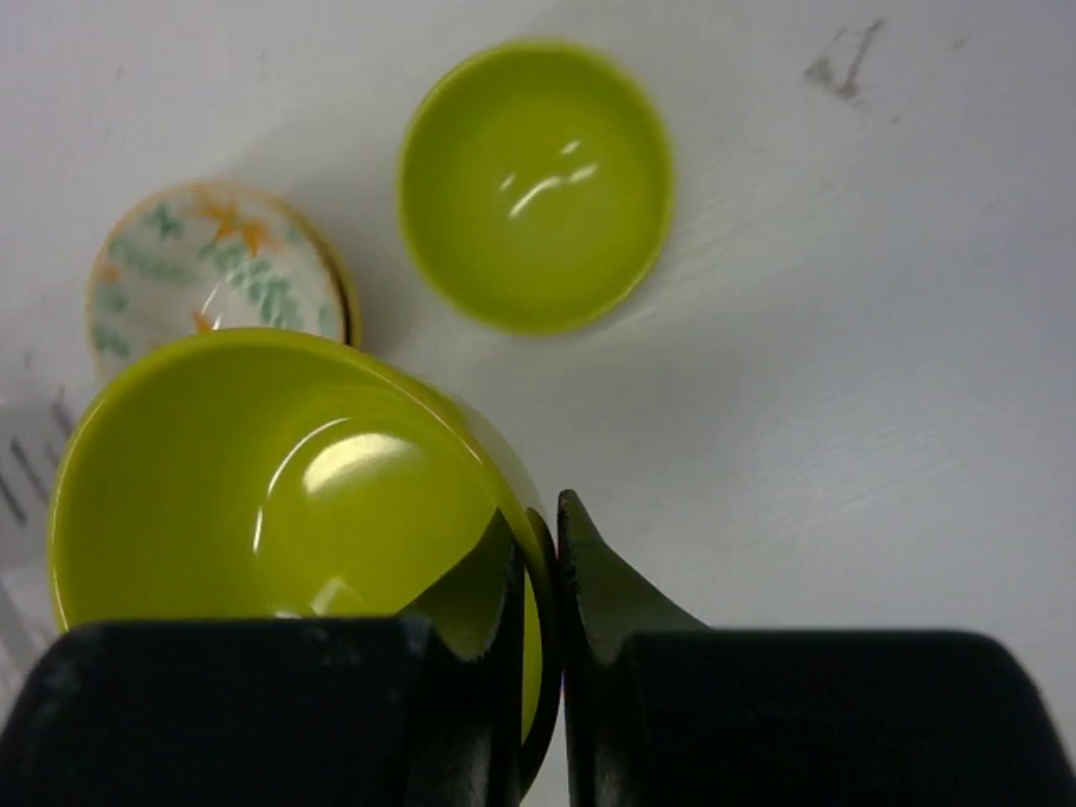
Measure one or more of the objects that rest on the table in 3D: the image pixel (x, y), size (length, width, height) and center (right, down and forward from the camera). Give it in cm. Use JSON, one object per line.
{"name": "small green bowl", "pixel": [535, 179], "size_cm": [10.7, 10.6, 5.6], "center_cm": [0.3, -8.7, 28.5]}

